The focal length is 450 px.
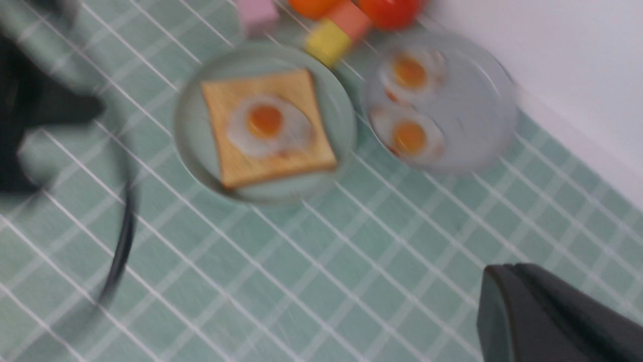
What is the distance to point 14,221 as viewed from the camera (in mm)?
421

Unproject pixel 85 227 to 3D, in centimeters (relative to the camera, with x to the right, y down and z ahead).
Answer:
(-23.1, 3.6, 43.1)

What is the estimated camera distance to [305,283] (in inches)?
17.85

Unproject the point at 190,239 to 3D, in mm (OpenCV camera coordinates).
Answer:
(-137, 49, 445)

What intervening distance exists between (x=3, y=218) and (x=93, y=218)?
7.7 centimetres

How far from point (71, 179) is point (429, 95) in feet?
1.281

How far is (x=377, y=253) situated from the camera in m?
0.476

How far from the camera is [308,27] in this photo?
0.539 metres

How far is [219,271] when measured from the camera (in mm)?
442

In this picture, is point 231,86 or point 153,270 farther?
point 231,86

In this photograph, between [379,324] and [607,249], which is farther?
[607,249]

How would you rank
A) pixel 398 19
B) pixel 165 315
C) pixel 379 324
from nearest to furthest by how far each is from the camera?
pixel 165 315, pixel 379 324, pixel 398 19

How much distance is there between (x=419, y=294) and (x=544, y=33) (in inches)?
12.09

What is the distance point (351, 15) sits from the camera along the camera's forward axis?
1.678 feet

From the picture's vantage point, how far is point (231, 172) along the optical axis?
449 mm

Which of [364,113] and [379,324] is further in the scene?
[364,113]

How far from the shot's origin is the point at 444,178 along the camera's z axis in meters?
0.517

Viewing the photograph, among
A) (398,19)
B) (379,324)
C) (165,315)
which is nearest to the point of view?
(165,315)

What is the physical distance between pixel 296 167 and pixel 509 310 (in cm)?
37.8

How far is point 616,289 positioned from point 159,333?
48.8 cm

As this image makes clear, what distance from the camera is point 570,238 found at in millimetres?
524

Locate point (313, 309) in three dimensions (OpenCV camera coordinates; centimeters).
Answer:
(-1.8, 11.8, 44.7)

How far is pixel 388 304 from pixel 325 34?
29.6 cm
